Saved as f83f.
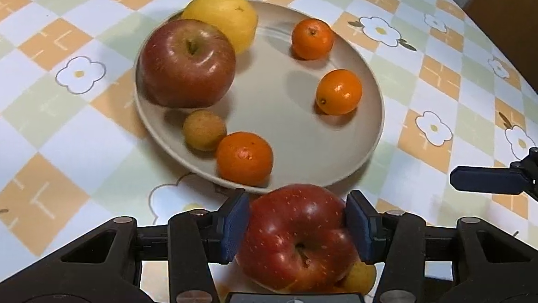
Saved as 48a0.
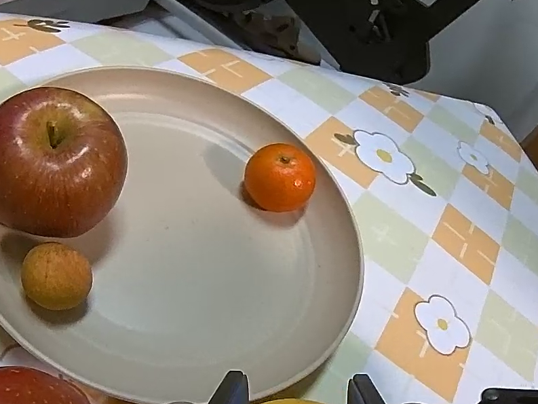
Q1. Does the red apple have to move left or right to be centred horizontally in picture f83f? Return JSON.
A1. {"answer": "right"}

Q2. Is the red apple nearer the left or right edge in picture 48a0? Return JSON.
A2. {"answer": "left"}

